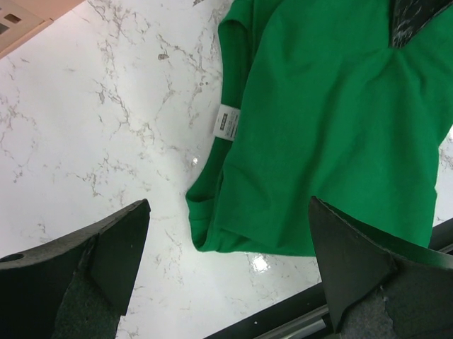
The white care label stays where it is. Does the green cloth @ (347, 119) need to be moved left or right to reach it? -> Left
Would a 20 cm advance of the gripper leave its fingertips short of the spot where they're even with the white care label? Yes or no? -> No
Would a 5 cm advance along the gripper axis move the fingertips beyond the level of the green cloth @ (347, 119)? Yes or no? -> No
